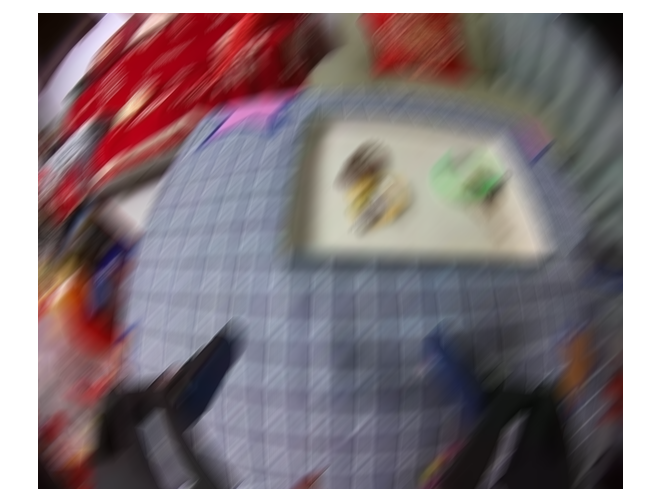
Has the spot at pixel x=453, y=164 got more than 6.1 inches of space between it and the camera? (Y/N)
Y

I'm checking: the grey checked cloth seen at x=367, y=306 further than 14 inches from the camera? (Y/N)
N

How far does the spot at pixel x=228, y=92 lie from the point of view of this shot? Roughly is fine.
22 inches or so.

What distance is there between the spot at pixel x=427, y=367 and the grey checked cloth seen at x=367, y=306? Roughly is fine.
Around 3 inches, point to point.

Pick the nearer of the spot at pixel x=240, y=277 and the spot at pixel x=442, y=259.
The spot at pixel x=442, y=259 sits closer.

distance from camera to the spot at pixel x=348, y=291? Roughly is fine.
Close to 8 inches.

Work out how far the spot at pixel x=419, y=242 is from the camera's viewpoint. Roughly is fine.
About 8 inches.

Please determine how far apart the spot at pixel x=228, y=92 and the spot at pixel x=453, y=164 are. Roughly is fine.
They're about 31 inches apart.

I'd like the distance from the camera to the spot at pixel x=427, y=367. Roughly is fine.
Its depth is about 7 inches.

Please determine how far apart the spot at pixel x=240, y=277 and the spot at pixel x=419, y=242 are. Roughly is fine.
About 7 inches.

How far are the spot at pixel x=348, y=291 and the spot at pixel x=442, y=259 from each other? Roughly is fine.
The distance is about 3 inches.

